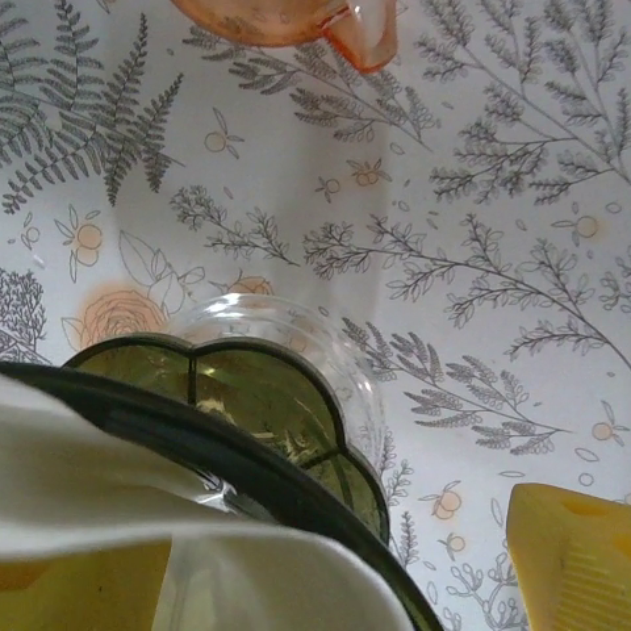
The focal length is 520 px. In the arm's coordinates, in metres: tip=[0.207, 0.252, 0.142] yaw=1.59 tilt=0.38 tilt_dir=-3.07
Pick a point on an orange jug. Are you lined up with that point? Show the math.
Orange jug: at (271, 26)
Spot straight below the gripper: (339, 458)
Offset right in the picture ~ -0.025 m
Offset up in the picture ~ 0.147 m
Picture right, in the arm's axes = (cos(yaw), sin(yaw)) = (cos(1.59), sin(1.59)) = (-0.019, 1.000)
Picture up, in the arm's axes = (-sin(yaw), cos(yaw)) = (-1.000, -0.019)
Move = offset right * picture right + offset up * picture up = -0.025 * (-0.019, 1.000) + 0.147 * (-1.000, -0.019) = (-0.147, -0.028) m
Target = tip + move = (0.207, 0.252) + (-0.147, -0.028) = (0.060, 0.224) m
Length of the move = sqrt((-0.147)**2 + (-0.028)**2) = 0.150 m
Lined up (within 0.02 m)? 0.150 >= 0.02, so no
